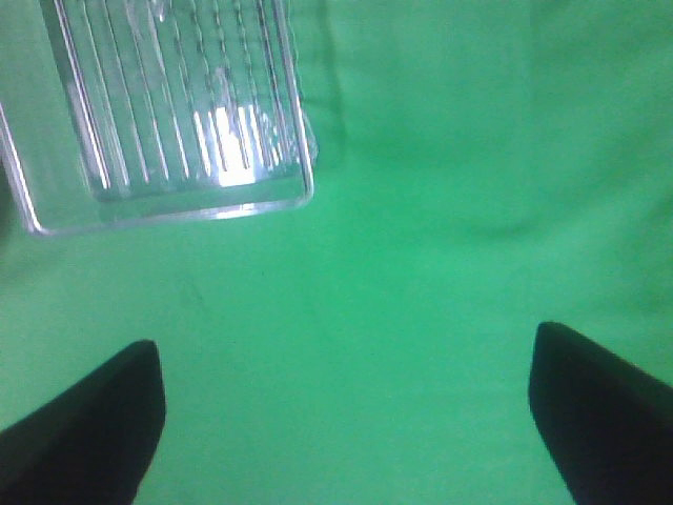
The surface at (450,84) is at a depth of 26.4 cm.
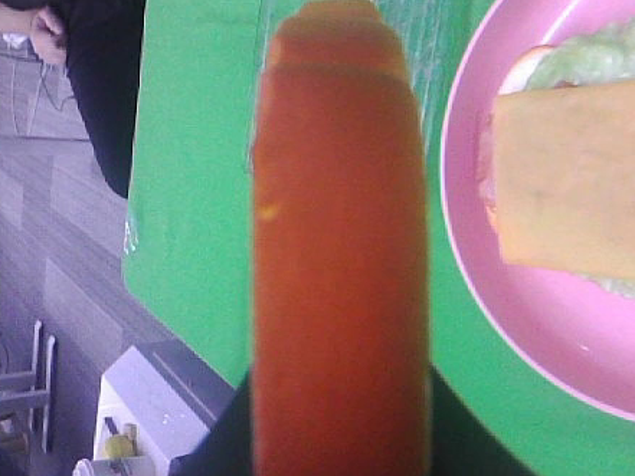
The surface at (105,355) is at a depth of 281.4 cm.
